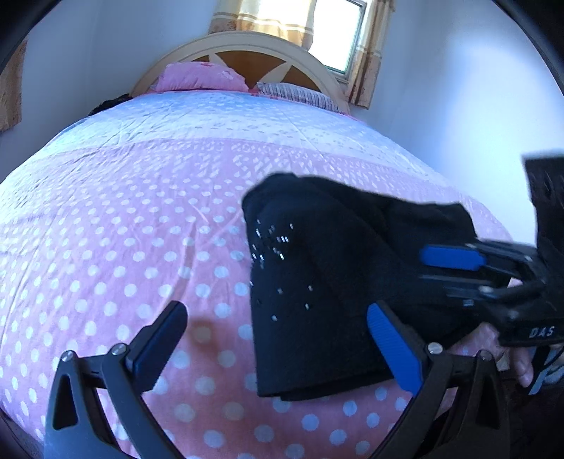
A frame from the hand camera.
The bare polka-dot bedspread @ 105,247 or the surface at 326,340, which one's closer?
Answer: surface at 326,340
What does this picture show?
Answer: A crumpled black piece of fabric lies on a polka-dot bedspread on a bed with pillows and a curved headboard, with black and blue gripper fingers in the foreground.
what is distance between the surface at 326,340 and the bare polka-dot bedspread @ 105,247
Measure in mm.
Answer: 173
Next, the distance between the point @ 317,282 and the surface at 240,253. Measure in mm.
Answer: 70
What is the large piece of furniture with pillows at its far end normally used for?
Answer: It is normally used for sleeping or resting on.
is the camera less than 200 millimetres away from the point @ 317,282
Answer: yes
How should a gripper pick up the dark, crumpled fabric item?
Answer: It should pinch a raised fold of the cloth and lift it gently, without catching the cover underneath.
